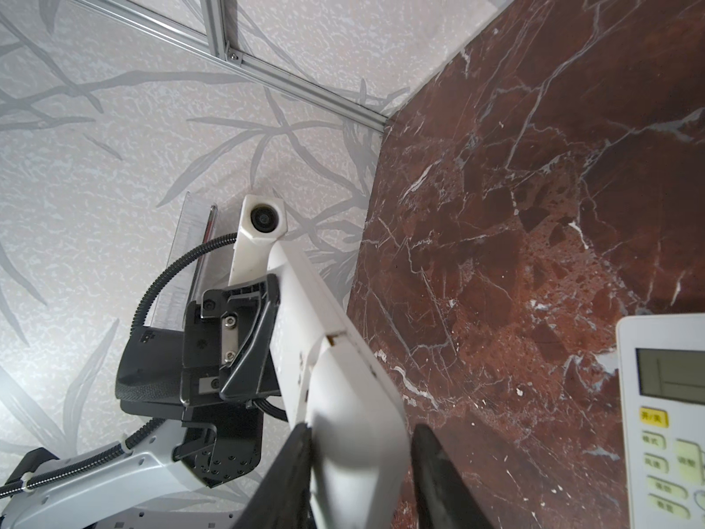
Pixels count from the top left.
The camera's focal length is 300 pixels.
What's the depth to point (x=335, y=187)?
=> about 30.4 inches
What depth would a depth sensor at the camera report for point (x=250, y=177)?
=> about 27.9 inches
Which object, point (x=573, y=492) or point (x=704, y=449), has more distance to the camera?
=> point (x=573, y=492)
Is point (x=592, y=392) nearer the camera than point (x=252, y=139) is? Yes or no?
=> yes
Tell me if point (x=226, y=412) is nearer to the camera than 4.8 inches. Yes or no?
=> no
